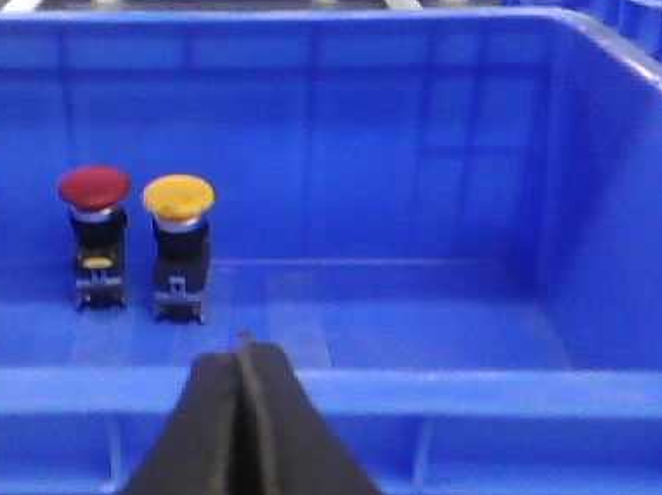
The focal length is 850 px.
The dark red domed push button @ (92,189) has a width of 3.7 centimetres.
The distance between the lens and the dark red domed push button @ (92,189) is 43.9 centimetres.
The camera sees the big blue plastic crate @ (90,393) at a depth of 17.9 centimetres.
